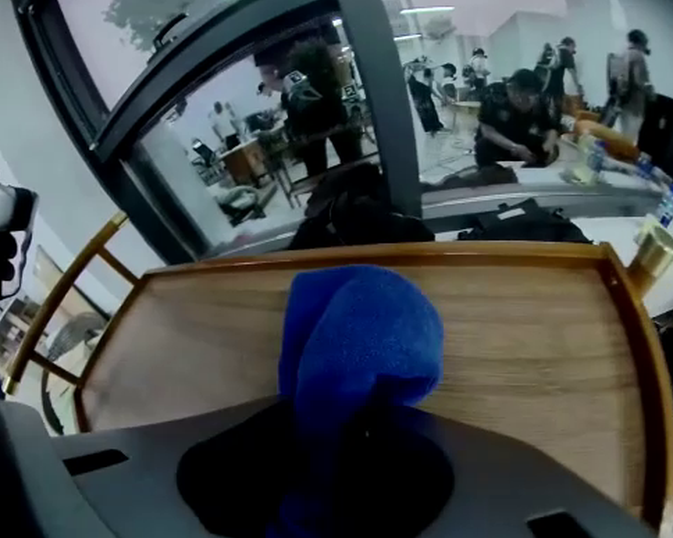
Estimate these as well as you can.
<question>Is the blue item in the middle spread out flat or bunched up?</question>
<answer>Bunched up</answer>
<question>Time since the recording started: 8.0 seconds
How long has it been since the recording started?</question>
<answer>8.0 seconds</answer>
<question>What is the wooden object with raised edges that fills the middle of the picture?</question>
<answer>A wooden tray or cart top</answer>
<question>When you look at this picture and think about how far things are from the camera, which would you say is nearer, the surface at (x=245, y=242) or the surface at (x=395, y=346)?</question>
<answer>The surface at (x=395, y=346)</answer>
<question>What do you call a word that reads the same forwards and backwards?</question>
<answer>A palindrome</answer>
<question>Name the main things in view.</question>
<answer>Blue cloth, wooden tray, window, people, bottles, gripper</answer>
